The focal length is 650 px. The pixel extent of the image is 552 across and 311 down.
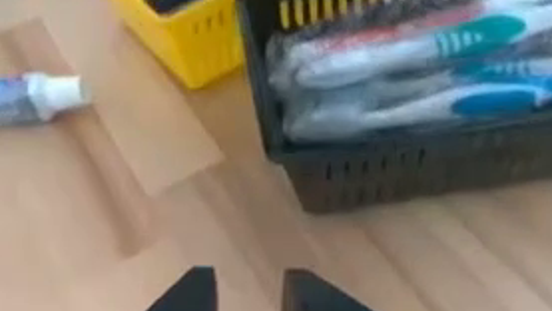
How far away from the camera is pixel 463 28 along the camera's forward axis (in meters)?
0.272

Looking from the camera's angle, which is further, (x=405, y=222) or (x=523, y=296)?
(x=405, y=222)

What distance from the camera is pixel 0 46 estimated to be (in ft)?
1.246

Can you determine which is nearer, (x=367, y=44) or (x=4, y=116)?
(x=367, y=44)

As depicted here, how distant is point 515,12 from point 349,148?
9.1 cm

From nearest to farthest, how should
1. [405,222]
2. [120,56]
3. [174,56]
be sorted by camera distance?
[405,222] → [174,56] → [120,56]

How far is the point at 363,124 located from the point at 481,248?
67 mm

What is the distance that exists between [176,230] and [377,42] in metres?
0.118

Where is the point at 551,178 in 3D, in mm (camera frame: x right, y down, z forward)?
(113, 10, 284)

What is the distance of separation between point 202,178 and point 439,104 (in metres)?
0.108

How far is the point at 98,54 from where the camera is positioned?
36.6 centimetres

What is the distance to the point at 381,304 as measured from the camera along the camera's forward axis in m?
0.250

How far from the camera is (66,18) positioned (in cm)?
39.2

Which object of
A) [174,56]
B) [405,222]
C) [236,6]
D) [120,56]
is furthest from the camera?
[120,56]

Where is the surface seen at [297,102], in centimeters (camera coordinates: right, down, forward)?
(0.9, -2.3, 29.2)

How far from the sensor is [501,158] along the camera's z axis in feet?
0.855

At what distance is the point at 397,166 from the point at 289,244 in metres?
0.055

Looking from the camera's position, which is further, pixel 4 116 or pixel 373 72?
pixel 4 116

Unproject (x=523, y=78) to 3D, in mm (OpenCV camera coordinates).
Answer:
(90, -28, 251)

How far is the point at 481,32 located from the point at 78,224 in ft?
0.616

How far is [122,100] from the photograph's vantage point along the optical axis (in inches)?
13.33

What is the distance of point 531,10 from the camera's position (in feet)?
0.878

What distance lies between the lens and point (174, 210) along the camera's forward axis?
11.30 inches
